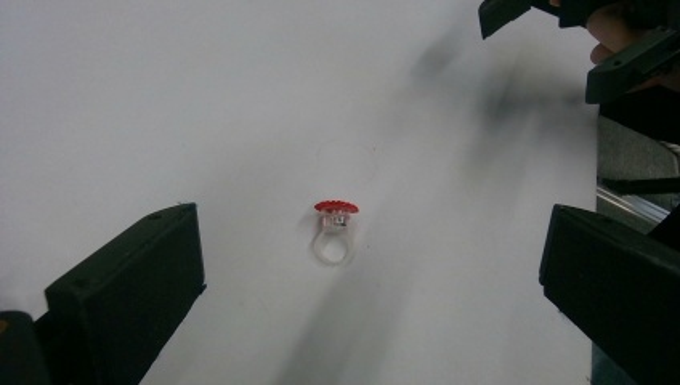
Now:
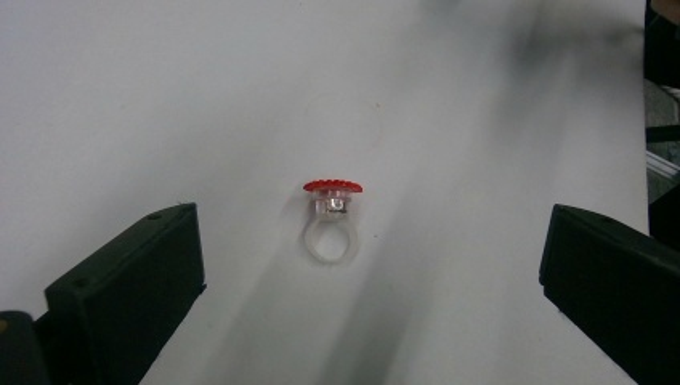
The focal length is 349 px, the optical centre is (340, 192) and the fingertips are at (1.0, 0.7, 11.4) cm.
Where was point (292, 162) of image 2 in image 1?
[305, 190]
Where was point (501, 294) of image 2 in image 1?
[468, 295]
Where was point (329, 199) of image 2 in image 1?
[333, 216]
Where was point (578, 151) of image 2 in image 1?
[536, 185]
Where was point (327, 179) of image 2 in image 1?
[332, 200]
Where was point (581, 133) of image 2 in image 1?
[539, 172]
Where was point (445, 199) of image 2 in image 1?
[424, 220]
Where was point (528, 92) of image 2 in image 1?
[497, 139]
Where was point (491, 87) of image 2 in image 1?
[465, 136]
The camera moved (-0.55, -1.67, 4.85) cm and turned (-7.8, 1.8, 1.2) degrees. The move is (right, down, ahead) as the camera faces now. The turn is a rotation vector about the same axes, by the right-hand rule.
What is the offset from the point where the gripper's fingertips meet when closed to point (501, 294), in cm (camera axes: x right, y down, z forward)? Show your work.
Match in image 1: (468, 295)
Lens distortion: small
Without the rotation = (468, 295) rotated by (7.8, -1.8, -1.2) degrees = (454, 242)
Parallax in y = 242 - 294 = -52 px
Pixels from centre = 242 - 192 = 50 px
Depth = (focal length · move down - pixels from centre · move ahead) / parallax = (349 · (-1.67) - 50 · 4.85) / (-52) = (-582.83 - 242.5) / (-52) = -825.33 / (-52) = 15.9 cm
Right of the camera = (x - centre x) · depth / focal length = (501 - 340) · 15.9 / 349 = 7.3 cm
Down from the camera = (y - centre y) · depth / focal length = (294 - 192) · 15.9 / 349 = 4.6 cm
Offset = (right, down, depth) - fingertips = (7.3, 4.6, 15.9) - (1.0, 0.7, 11.4) = (6.3, 3.9, 4.5) cm
Is that point where the fingertips would close? no
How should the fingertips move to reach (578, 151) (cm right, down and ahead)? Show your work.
Match in image 1: (536, 185)
Lens distortion: small
Without the rotation = (536, 185) rotated by (7.8, -1.8, -1.2) degrees = (524, 134)
Parallax in x = 524 - 578 = -54 px
Pixels from centre = 524 - 340 = 184 px
Depth = (focal length · move right - pixels from centre · move ahead) / parallax = (349 · (-0.55) - 184 · 4.85) / (-54) = (-191.95 - 892.4) / (-54) = -1084.35 / (-54) = 20.1 cm
Right of the camera ≈ 13.9 cm
Down from the camera ≈ -2.4 cm
Offset = (right, down, depth) - fingertips = (13.9, -2.4, 20.1) - (1.0, 0.7, 11.4) = (12.9, -3.1, 8.7) cm
Is that point where the fingertips would close? no
